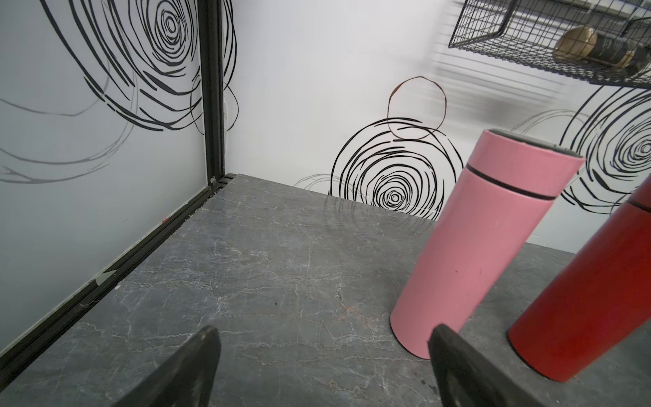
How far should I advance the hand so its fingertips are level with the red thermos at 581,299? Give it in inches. Roughly 4.0 in.
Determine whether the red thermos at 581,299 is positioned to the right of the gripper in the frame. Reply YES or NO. YES.
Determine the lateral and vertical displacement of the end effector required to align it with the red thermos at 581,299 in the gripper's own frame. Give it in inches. 10.3 in to the right, 3.7 in down.
